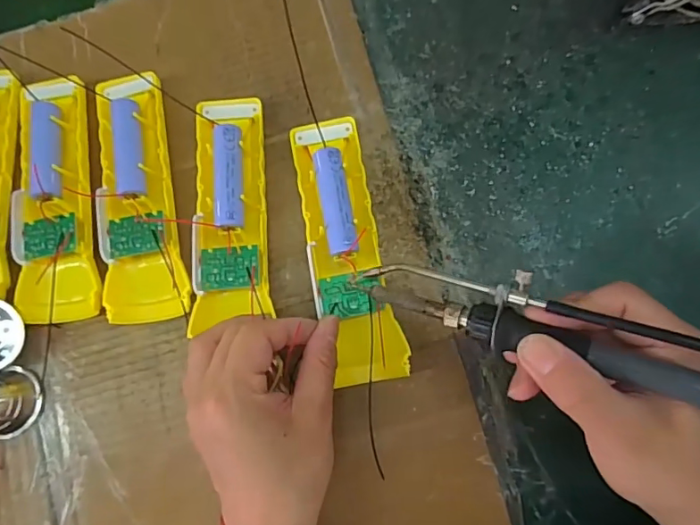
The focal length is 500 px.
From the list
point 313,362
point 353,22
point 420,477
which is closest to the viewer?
point 313,362

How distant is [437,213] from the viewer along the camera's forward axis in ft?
1.04

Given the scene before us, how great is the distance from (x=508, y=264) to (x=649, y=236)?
8.3 centimetres

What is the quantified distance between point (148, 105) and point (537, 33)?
25.2 cm

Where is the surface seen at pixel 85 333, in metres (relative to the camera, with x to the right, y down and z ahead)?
(-0.172, 0.046, 0.325)

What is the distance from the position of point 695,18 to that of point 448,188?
6.85 inches

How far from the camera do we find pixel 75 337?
32.4cm

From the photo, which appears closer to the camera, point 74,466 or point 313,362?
point 313,362

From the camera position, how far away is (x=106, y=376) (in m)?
0.32

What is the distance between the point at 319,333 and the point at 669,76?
0.26m

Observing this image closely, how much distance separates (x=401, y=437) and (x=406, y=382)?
0.03 meters

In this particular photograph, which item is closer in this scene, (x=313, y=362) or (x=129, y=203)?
(x=313, y=362)

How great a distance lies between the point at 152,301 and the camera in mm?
305

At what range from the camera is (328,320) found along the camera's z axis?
274 mm

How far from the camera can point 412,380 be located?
302 millimetres

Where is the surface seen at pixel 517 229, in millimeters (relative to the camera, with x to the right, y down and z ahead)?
(104, -20, 311)

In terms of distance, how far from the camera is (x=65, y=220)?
0.30 metres

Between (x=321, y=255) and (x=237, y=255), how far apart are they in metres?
0.05

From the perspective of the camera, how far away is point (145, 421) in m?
0.31

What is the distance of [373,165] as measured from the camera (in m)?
0.32

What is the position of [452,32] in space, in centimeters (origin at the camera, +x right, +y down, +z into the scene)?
(6.6, -14.9, 32.5)

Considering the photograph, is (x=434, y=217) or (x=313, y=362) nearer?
(x=313, y=362)

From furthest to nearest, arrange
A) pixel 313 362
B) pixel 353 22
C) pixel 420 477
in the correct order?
1. pixel 353 22
2. pixel 420 477
3. pixel 313 362
